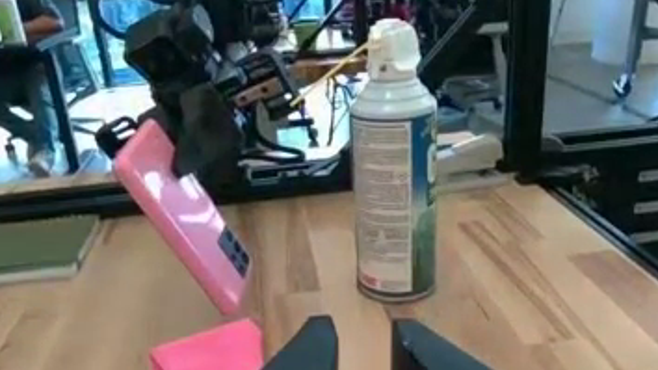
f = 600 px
Prompt: Which would the camera see as farther away: the spot at pixel (145, 194) or the spot at pixel (73, 341)?
A. the spot at pixel (145, 194)
B. the spot at pixel (73, 341)
Response: B

Prompt: How far away from the viewer does the spot at pixel (404, 188) sit?
A. 225 mm
B. 454 mm
Response: B

Prompt: Estimate depth: the spot at pixel (17, 75).
A. 987 mm
B. 6462 mm
C. 3455 mm
D. 1847 mm
Response: C

Prompt: How do the spot at pixel (246, 45) and the spot at pixel (452, 6) compare, which is closer to the camera?
A. the spot at pixel (246, 45)
B. the spot at pixel (452, 6)
Response: A

Prompt: what is distance of the spot at pixel (320, 274) to the camera
A. 550 mm
B. 1126 mm
Response: A

